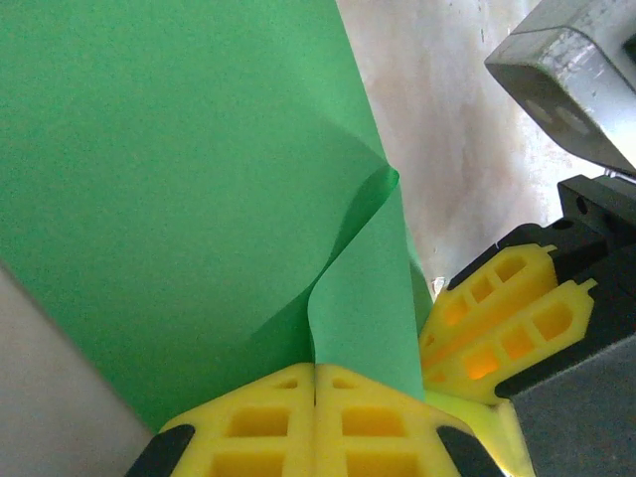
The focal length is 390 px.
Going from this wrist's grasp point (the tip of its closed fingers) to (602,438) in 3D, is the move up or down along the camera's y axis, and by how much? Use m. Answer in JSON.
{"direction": "down", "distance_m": 0.018}

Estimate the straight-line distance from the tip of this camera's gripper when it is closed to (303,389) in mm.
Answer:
16

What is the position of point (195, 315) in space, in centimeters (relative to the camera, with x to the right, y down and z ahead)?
(-2.4, 1.5, 7.9)

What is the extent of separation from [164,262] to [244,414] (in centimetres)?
3.2

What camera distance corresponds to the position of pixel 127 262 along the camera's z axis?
2.74 inches

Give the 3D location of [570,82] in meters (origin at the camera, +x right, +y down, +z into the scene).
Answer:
(0.056, -0.034, 0.083)

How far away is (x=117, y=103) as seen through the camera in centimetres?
6.8

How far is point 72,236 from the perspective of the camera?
6.3 cm

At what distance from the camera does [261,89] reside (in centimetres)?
9.0

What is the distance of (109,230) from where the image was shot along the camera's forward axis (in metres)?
0.067

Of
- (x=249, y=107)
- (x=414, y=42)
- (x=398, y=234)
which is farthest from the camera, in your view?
(x=414, y=42)

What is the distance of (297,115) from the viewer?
9.9 cm

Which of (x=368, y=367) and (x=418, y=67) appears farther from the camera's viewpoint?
(x=418, y=67)

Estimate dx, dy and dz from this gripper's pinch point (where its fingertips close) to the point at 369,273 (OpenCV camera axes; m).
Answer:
(0.015, -0.025, 0.017)

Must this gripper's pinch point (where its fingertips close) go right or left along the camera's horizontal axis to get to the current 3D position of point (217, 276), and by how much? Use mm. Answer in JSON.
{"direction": "left", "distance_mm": 21}

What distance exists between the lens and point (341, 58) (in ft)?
0.362

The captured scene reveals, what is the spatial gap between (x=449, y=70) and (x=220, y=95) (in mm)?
115

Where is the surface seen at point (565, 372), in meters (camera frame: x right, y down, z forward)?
(0.062, 0.032, 0.094)

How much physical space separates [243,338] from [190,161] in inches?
1.58

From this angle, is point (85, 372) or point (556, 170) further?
point (556, 170)

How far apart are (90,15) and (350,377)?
82 millimetres

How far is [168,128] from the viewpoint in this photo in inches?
2.93

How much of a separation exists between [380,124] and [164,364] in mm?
93

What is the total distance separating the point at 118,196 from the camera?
2.69 inches

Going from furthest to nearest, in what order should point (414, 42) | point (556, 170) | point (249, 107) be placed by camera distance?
1. point (556, 170)
2. point (414, 42)
3. point (249, 107)

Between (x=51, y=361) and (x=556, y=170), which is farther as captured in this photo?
(x=556, y=170)

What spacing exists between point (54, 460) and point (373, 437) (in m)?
0.051
